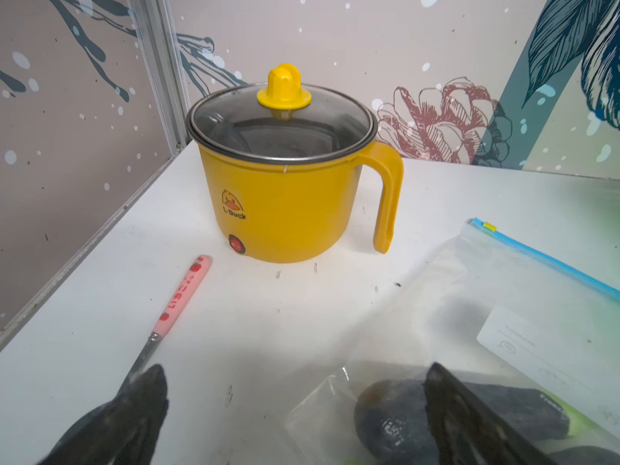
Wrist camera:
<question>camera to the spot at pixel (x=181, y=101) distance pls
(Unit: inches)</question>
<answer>I'd say 17.9 in.</answer>
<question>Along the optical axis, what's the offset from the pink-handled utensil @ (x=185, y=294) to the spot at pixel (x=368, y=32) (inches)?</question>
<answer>About 6.3 in further away.</answer>
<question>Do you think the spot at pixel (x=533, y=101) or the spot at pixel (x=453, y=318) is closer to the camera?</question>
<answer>Pretty sure it's the spot at pixel (x=453, y=318).</answer>
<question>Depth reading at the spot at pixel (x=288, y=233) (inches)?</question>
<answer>Roughly 9.2 in.</answer>
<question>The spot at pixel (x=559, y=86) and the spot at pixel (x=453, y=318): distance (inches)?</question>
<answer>My estimate is 16.4 in.</answer>
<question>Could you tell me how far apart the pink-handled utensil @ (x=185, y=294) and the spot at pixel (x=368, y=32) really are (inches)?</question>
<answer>approx 16.5 in</answer>
